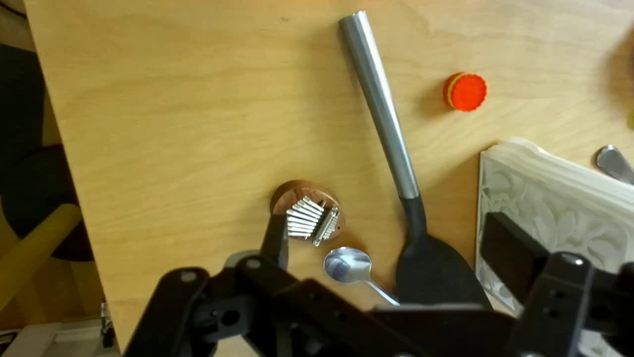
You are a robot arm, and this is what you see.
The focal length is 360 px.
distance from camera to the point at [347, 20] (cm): 28
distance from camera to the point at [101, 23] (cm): 26
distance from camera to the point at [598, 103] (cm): 36
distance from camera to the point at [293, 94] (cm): 30
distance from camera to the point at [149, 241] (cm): 32
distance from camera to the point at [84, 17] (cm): 25
